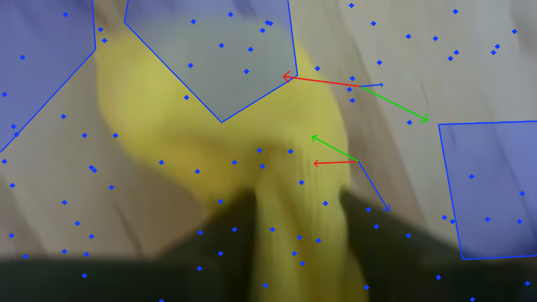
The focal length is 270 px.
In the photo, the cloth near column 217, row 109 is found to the left of the gripper.
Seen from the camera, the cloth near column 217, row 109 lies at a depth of four inches.
